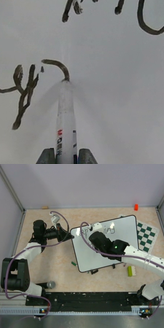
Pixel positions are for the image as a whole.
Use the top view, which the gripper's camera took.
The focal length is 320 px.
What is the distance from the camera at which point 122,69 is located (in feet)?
0.588

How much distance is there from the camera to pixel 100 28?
16.4 centimetres

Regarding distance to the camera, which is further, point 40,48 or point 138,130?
point 138,130

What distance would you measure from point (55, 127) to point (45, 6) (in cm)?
8.4

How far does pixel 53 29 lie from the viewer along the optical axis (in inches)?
6.44

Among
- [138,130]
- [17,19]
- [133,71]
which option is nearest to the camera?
[17,19]

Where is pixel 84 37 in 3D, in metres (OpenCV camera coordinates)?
(0.001, -0.023, 0.167)

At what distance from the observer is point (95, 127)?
0.207m

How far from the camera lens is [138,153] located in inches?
8.81

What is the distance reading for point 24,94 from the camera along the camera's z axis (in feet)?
0.620

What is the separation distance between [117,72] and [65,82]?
3.0 centimetres

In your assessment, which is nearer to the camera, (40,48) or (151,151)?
(40,48)

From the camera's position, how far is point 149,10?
0.159m

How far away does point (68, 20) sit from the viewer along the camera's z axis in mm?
161

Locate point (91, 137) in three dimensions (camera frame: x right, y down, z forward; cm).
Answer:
(0.6, 3.8, 21.3)

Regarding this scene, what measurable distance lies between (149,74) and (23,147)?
0.102 meters

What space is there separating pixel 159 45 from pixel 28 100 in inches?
3.26

